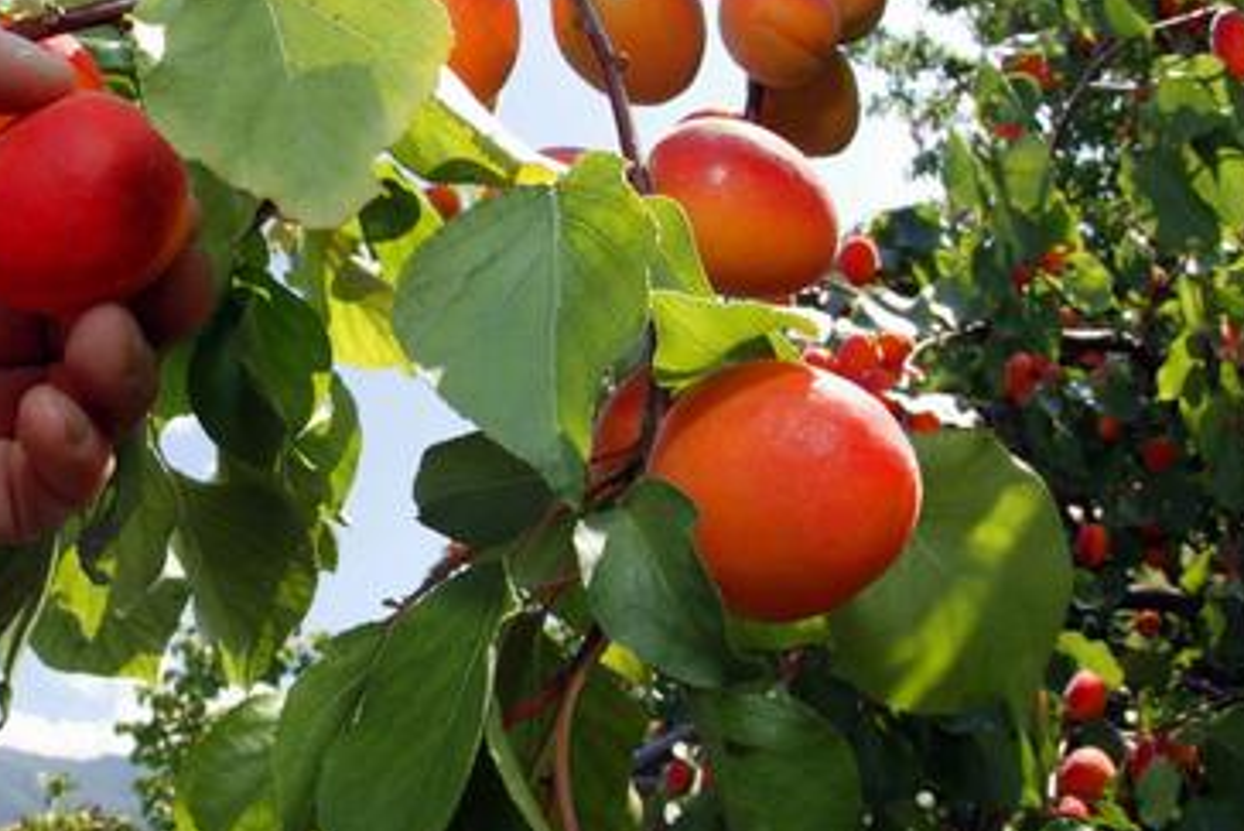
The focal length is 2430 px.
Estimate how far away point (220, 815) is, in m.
0.49
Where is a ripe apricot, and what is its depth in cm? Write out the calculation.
Position in the image: (791, 487)
Edge pixels: (702, 384), (873, 579)
Size in the image = sqrt((873 - 702)**2 + (579 - 384)**2) = 259 px
Actual size ~ 4.7 cm
Depth = focal length * actual size / size in the image = 2430 * 4.7 / 259 = 44.1 cm
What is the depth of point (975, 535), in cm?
48.8
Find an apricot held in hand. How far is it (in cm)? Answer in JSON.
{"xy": [73, 206], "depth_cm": 45.7}
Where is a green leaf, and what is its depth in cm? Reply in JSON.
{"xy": [411, 740], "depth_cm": 42.5}
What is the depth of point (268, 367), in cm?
55.5
